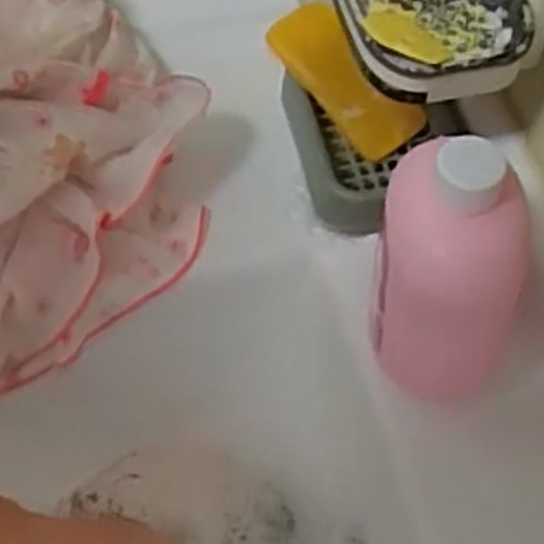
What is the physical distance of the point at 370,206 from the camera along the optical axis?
0.522m

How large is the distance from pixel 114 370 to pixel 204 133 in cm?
15.1

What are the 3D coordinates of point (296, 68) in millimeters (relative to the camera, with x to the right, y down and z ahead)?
(14, -118, 554)

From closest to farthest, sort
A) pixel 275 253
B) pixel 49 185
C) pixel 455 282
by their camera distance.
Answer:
pixel 455 282 < pixel 49 185 < pixel 275 253

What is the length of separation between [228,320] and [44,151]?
0.450 ft

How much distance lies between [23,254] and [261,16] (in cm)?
22.4

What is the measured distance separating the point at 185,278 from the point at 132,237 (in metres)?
0.040

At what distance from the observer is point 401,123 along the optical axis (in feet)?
1.748

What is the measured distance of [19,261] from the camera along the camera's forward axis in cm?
49.4

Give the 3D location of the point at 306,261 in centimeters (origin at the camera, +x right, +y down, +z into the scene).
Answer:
(1.9, -0.6, 53.9)

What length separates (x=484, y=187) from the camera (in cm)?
39.0

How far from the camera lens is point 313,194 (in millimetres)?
544

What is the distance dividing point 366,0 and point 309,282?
157 mm

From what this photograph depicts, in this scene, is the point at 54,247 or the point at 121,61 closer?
the point at 54,247

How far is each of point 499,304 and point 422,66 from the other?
124mm

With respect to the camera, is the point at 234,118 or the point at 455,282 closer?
the point at 455,282

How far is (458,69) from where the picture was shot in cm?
45.3

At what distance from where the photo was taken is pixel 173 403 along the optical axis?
534 millimetres

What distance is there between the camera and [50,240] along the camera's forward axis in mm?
497

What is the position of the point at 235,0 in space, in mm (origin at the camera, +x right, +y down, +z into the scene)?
(-23, -173, 606)

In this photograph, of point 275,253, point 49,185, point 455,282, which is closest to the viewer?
point 455,282

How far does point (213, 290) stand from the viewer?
54.0cm
